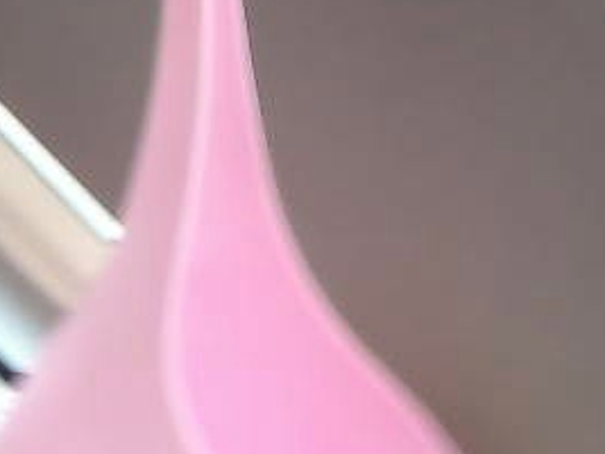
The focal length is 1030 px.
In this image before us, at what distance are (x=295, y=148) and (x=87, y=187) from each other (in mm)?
144

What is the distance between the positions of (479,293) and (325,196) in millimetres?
101

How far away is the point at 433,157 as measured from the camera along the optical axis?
536 millimetres

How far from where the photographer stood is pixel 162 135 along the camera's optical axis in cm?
36.9

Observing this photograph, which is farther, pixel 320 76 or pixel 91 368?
pixel 320 76

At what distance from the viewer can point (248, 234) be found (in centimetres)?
40.0

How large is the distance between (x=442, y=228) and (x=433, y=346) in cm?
8.1

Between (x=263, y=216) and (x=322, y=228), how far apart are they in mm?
174

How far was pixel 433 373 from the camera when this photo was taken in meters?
0.61

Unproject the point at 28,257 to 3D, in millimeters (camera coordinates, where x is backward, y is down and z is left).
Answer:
(-591, 18, 158)

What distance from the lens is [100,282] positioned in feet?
1.31

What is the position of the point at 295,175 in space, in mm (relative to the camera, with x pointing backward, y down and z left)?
(-571, -28, 4)

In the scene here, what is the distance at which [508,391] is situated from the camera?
1.962 ft

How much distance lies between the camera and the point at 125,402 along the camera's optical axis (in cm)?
36.6

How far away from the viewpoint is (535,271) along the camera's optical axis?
551 millimetres

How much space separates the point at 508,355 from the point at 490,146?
5.18 inches

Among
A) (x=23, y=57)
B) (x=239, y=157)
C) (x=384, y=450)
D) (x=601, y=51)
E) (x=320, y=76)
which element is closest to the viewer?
(x=239, y=157)

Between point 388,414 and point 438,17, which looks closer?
point 388,414

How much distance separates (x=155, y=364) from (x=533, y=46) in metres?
0.25

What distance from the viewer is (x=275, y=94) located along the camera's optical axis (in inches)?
21.62

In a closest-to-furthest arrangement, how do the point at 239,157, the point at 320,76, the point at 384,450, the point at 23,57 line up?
the point at 239,157 → the point at 384,450 → the point at 320,76 → the point at 23,57

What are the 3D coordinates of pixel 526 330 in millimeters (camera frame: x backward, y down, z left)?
(-571, 57, -124)

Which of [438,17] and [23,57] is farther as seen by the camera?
[23,57]
